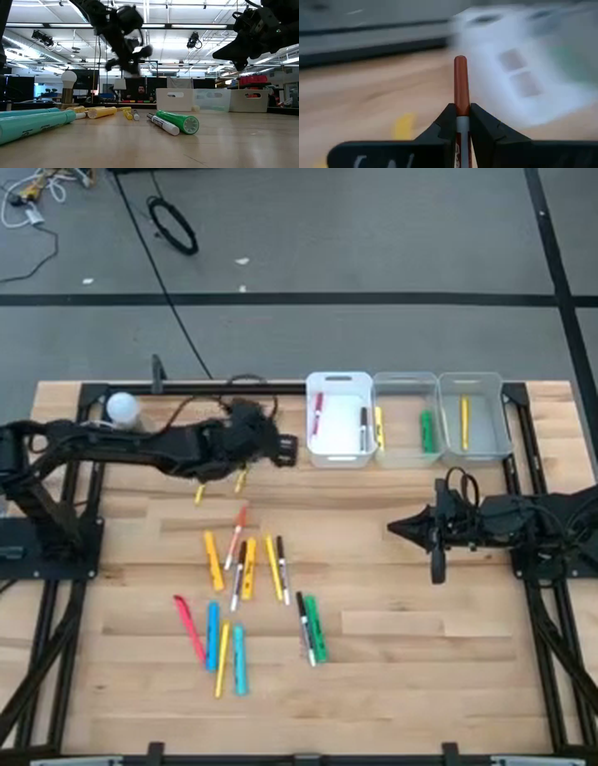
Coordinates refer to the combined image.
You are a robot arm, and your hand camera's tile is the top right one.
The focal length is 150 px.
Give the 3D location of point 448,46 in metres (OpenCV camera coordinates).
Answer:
(-0.003, -0.078, 0.303)

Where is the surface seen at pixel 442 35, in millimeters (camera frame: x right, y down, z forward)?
(-13, -99, 301)

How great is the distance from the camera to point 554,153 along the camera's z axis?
0.114ft

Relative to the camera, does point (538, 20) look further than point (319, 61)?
Yes

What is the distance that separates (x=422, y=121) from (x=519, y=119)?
0.530 feet

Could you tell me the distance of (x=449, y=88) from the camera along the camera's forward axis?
260mm

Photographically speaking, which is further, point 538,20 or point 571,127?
point 538,20

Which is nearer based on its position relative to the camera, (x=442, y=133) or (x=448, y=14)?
(x=442, y=133)

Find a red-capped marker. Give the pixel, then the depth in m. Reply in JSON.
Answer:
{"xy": [460, 86], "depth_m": 0.105}

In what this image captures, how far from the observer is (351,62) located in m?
0.242

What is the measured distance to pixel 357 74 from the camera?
0.774 ft

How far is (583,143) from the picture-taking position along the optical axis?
3.5 cm

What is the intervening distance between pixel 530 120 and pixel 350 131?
0.901 ft

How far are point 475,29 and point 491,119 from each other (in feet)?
0.805

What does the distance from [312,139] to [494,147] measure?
22.7 centimetres

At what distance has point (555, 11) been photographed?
0.331m

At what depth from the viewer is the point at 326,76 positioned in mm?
224

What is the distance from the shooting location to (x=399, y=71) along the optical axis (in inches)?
10.02
